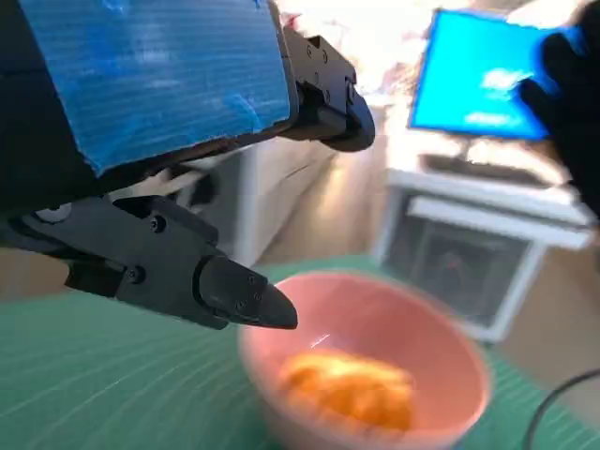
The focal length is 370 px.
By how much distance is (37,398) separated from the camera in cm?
31.1

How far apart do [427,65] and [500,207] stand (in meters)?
0.462

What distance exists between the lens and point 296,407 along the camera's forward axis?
232mm

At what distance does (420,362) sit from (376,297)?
0.255 feet

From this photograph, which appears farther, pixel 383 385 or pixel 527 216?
pixel 527 216

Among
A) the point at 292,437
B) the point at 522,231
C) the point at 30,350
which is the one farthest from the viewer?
the point at 522,231

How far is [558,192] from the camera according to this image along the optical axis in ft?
3.558

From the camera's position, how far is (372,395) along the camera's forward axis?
0.278m

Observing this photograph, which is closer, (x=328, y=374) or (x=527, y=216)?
(x=328, y=374)

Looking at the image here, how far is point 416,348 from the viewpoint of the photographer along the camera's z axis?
1.211ft

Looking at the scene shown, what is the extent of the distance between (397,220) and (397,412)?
1001 millimetres

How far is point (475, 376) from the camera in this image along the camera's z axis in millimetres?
302

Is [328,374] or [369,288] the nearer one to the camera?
[328,374]

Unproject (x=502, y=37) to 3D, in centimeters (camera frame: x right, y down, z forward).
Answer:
(57.1, -53.3, 101.8)

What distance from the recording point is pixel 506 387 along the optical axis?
0.415 m

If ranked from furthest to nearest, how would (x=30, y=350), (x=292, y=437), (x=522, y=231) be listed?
(x=522, y=231) → (x=30, y=350) → (x=292, y=437)

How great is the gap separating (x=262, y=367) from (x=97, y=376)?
7.40 inches

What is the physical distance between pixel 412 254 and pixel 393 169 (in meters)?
0.364

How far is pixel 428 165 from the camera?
1146 mm

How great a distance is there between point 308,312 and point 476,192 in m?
0.829

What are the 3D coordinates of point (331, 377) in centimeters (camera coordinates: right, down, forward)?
(2.5, 11.6, 28.4)

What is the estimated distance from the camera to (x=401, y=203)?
47.29 inches

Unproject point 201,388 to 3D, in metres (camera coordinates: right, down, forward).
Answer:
(-0.093, 0.153, 0.347)
